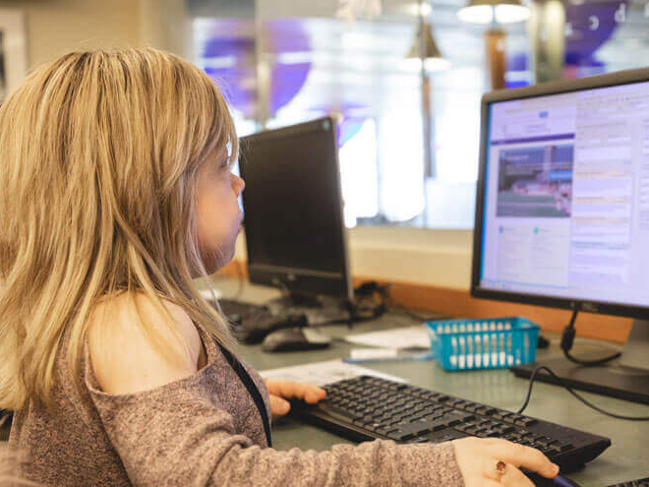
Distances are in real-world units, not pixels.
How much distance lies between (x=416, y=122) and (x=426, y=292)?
63 cm

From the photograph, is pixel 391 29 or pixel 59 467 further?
pixel 391 29

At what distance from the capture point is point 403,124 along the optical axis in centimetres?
231

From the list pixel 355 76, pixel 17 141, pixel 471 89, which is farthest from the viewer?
pixel 355 76

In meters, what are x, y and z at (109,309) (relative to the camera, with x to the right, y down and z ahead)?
(-0.19, 0.06, 0.69)

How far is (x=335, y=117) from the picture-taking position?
1.68 m

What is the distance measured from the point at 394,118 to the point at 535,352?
1.23 m

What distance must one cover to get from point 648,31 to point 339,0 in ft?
3.73

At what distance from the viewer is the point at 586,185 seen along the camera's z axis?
42.9 inches

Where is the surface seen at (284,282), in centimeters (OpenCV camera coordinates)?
(-10, 10, 196)

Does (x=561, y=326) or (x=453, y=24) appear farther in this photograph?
(x=453, y=24)

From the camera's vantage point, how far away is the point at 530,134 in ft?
3.87

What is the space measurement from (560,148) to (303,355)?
0.64 metres

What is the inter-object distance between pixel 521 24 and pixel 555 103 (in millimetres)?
1053

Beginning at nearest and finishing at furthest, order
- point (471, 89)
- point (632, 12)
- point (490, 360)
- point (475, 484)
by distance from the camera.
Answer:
1. point (475, 484)
2. point (490, 360)
3. point (632, 12)
4. point (471, 89)

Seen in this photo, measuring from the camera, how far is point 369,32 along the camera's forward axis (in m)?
2.45

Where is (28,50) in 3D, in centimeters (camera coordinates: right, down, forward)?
(-161, -105, 428)

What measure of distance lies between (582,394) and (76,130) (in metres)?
0.76

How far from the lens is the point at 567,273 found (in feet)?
3.69

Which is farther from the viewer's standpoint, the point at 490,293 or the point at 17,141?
the point at 490,293

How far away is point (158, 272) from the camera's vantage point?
730 mm

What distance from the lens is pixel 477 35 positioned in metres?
2.15

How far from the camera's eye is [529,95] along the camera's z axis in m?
1.17
